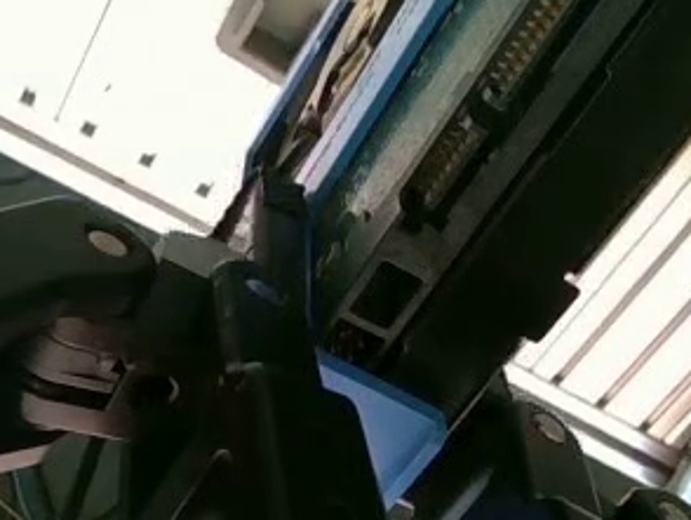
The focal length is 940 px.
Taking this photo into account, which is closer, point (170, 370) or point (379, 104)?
point (170, 370)

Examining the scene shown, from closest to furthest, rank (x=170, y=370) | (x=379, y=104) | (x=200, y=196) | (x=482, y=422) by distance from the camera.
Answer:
(x=170, y=370) < (x=482, y=422) < (x=379, y=104) < (x=200, y=196)

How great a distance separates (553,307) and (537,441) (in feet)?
0.06

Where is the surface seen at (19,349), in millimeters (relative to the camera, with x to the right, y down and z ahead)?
(-37, 10, 105)

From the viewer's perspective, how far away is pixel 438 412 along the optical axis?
13.7 centimetres

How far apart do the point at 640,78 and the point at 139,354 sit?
7.1cm

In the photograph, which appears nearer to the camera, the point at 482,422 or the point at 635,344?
the point at 482,422

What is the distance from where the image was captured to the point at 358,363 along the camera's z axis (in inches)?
5.35

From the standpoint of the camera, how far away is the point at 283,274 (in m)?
0.14

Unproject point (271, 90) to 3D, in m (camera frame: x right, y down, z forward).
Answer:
(-0.045, -0.101, 0.566)

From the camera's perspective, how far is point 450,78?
0.443 feet

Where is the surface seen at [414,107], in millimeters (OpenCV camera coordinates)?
(10, -23, 143)

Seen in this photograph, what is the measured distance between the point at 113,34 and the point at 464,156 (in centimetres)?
46.4

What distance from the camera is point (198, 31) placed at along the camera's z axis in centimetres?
55.0

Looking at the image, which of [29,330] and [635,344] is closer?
[29,330]

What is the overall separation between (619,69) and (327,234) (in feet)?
0.18

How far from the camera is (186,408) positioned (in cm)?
11.7

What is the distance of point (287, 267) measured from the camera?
13.9 centimetres

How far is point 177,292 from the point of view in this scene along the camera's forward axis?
119 mm

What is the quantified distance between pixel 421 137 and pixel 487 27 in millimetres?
17

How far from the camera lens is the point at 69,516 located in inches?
53.17

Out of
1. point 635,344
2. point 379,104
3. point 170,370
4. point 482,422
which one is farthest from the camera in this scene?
point 635,344
